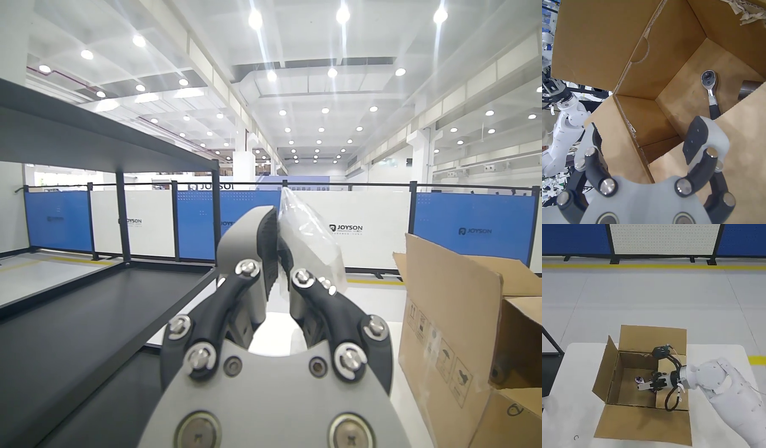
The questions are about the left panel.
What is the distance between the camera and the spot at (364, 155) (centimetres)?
735.7cm.
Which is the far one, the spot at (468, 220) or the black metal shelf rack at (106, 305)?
The spot at (468, 220).
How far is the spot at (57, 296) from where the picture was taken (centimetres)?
46.9cm.
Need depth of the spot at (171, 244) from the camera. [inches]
107.2in.
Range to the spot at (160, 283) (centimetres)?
57.0cm.
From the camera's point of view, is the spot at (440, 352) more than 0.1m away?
Yes.
